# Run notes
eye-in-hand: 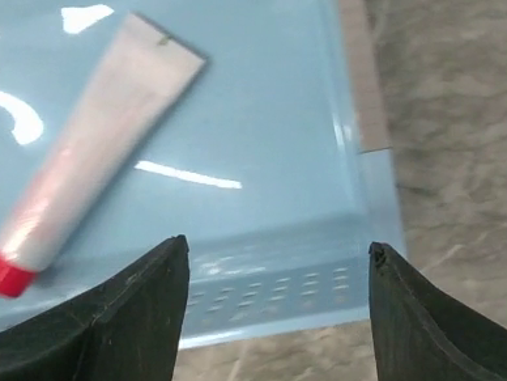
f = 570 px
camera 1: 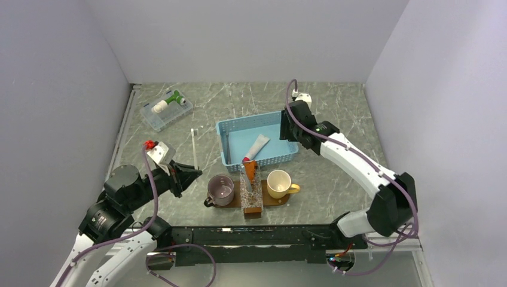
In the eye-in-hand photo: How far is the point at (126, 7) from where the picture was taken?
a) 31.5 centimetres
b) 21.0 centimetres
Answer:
a
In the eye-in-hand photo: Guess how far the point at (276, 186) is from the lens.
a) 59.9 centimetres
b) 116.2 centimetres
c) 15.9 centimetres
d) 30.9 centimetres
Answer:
d
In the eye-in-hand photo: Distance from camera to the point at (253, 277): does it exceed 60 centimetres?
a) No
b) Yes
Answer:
a
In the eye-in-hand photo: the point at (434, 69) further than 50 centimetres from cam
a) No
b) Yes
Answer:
a
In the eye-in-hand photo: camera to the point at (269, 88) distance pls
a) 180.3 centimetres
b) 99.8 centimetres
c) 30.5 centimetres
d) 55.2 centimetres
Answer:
c
